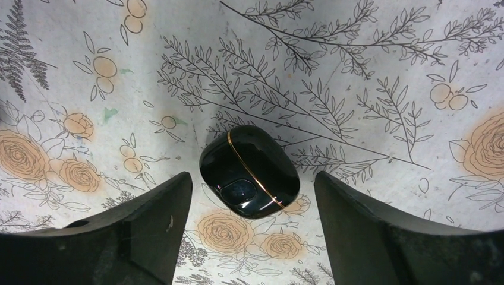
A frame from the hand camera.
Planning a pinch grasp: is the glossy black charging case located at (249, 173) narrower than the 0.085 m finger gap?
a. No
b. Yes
b
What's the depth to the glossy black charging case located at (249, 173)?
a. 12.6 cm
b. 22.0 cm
a
